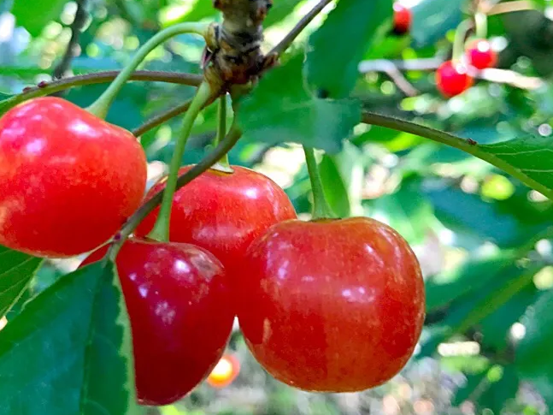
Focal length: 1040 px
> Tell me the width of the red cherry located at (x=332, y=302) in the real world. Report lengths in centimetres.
2.3 centimetres.
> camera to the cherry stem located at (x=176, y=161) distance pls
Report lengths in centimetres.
13.0 centimetres.
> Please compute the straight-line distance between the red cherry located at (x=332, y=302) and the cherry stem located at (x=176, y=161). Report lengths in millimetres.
26 millimetres.
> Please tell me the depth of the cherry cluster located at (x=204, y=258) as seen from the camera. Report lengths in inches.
4.9 inches.
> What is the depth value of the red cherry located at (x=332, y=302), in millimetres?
121 millimetres.
